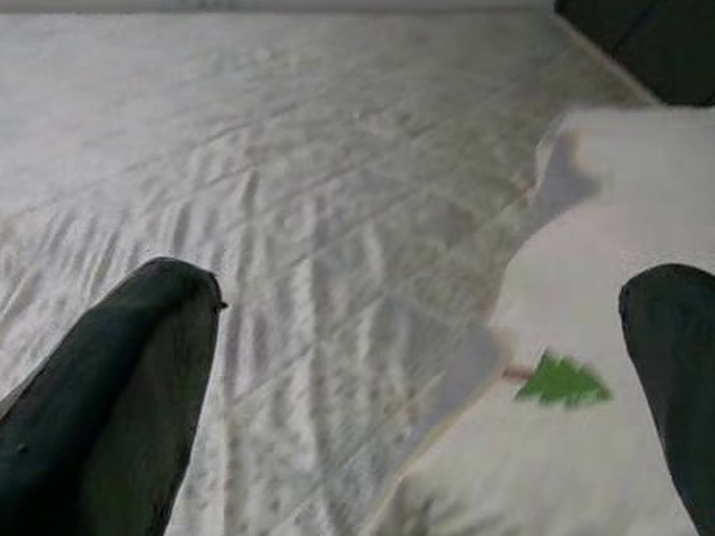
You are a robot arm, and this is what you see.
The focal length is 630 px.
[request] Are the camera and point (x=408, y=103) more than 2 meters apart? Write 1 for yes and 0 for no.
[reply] 0
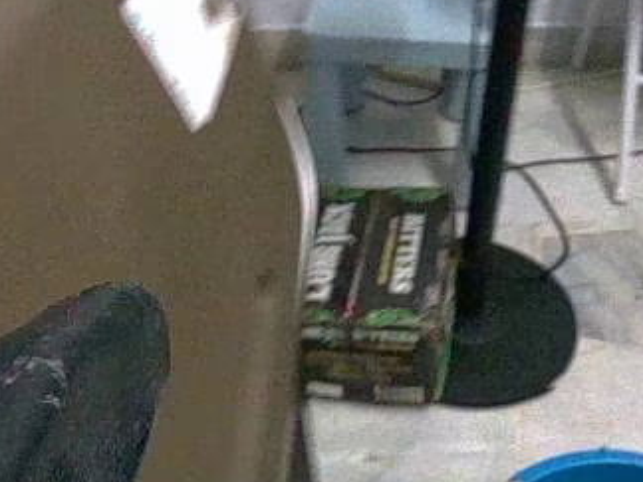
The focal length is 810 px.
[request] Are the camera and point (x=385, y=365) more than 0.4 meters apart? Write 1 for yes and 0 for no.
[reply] 1
